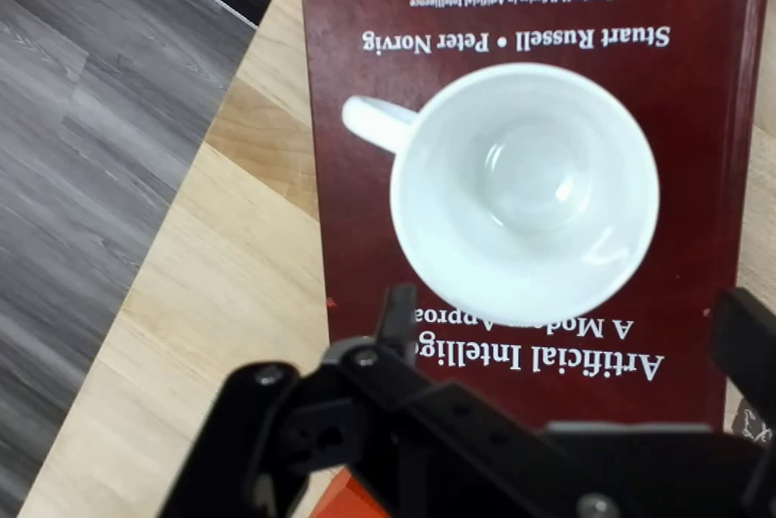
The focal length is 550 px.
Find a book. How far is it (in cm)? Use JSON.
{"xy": [657, 37], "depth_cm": 22.8}
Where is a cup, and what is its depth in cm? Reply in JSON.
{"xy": [523, 183], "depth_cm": 24.7}
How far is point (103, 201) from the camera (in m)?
1.34
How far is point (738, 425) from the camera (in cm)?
29.5
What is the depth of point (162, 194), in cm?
131.1
